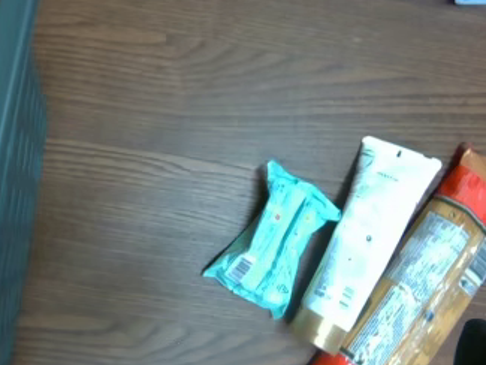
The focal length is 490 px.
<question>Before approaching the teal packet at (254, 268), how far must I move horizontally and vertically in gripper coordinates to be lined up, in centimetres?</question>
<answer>Aligning the claw with the teal packet at (254, 268) in the gripper's own frame takes 5.7 centimetres right and 20.0 centimetres down.</answer>
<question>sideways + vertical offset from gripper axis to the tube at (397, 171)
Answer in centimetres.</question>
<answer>Aligning the claw with the tube at (397, 171) in the gripper frame takes 19.5 centimetres right and 13.0 centimetres down.</answer>
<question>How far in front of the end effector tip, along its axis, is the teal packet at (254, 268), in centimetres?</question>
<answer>It's 28.9 centimetres.</answer>
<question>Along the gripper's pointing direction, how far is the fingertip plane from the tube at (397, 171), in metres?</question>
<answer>Still 0.347 metres.</answer>
